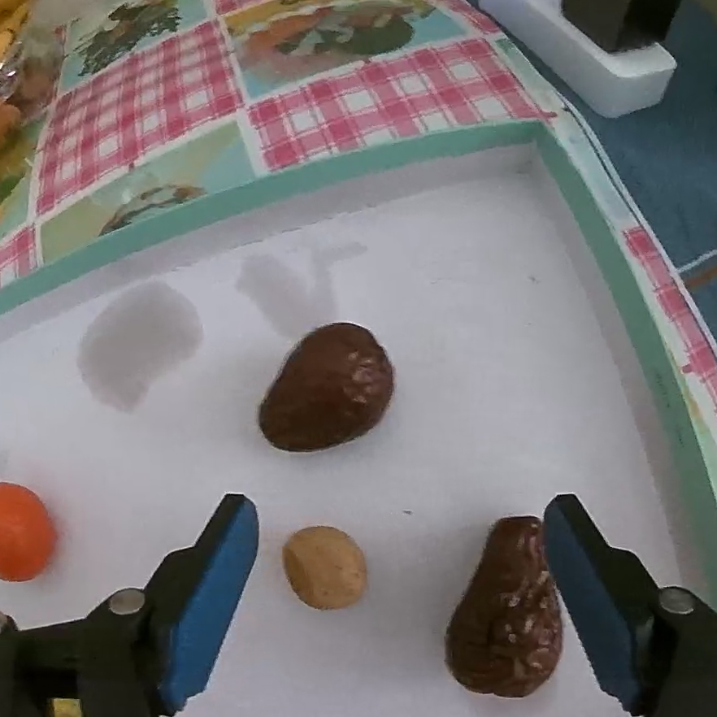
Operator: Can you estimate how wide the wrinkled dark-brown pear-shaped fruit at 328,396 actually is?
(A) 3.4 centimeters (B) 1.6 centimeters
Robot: (A) 3.4 centimeters
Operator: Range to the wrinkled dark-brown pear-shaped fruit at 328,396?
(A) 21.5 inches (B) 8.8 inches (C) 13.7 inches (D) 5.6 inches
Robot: (D) 5.6 inches
